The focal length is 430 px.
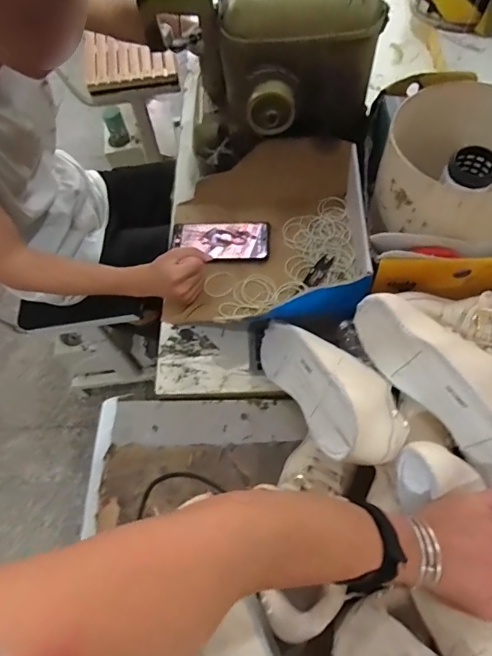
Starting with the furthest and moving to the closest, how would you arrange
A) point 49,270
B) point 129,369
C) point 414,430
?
1. point 129,369
2. point 49,270
3. point 414,430

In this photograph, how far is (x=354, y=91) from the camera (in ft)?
2.05

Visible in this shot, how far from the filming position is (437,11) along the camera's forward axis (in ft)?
2.96

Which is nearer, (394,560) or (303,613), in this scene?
(394,560)

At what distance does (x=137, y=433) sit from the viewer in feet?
2.00

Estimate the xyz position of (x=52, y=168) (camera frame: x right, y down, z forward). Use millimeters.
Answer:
(-398, -328, 874)

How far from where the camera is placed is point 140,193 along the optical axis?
114.1cm

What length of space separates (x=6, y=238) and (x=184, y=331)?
298 millimetres

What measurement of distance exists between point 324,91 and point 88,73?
107.9cm

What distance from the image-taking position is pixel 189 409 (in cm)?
61.2

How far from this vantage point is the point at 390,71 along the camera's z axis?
90.7 centimetres

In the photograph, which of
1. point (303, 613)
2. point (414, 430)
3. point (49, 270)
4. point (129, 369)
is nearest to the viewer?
point (303, 613)

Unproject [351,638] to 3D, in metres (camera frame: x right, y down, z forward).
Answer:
(0.099, 0.292, 0.400)

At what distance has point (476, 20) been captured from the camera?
86.3 centimetres

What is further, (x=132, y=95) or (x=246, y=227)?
(x=132, y=95)

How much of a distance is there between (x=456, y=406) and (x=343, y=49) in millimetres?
485

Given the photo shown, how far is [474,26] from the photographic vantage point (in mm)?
872

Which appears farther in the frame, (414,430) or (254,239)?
(254,239)

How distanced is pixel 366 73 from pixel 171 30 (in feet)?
1.04

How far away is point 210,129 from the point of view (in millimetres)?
711

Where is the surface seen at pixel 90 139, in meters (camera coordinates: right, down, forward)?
(-0.835, -1.007, 2.279)

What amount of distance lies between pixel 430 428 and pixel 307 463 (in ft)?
0.47

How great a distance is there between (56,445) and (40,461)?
0.07 m
